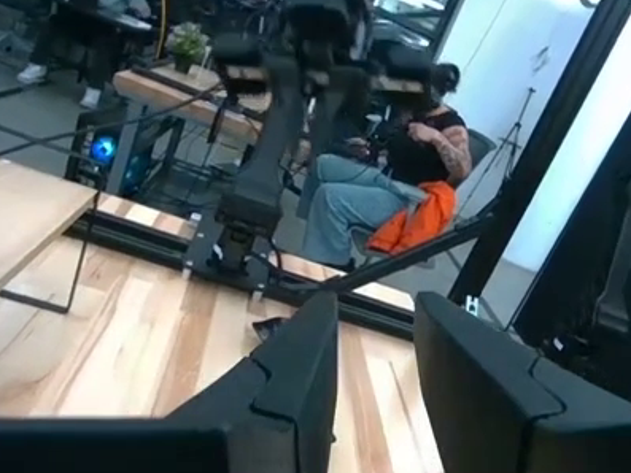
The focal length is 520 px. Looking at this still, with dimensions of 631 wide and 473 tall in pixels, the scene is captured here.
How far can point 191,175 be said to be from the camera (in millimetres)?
3068

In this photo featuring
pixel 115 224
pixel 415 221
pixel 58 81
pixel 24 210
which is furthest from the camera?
pixel 58 81

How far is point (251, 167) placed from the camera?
70.9cm

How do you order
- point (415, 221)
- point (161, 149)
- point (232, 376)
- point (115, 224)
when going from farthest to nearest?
point (161, 149) > point (415, 221) > point (115, 224) > point (232, 376)

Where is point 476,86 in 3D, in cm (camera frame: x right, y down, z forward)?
(116.8, -109.3, 368.7)

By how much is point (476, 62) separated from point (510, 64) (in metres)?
0.246

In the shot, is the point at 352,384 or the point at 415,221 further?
the point at 415,221

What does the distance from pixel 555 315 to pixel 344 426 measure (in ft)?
8.082

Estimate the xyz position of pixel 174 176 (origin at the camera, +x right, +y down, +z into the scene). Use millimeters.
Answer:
(-804, -340, 2958)

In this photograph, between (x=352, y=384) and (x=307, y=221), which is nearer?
(x=352, y=384)

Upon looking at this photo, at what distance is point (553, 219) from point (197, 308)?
337.1cm

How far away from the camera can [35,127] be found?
3.022m

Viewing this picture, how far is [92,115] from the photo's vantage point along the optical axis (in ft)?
7.779

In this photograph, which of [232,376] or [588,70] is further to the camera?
[588,70]

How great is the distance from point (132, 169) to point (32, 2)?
2140 mm

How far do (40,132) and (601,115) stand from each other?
3.530 metres

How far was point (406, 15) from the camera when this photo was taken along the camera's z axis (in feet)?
12.606

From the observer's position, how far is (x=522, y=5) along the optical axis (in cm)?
353.3

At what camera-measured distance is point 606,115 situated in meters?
3.348

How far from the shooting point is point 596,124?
3387 mm

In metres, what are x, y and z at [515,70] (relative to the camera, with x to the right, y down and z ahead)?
(1.439, -1.194, 3.624)

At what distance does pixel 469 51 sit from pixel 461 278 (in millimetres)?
3315

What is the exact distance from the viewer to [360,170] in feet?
7.801
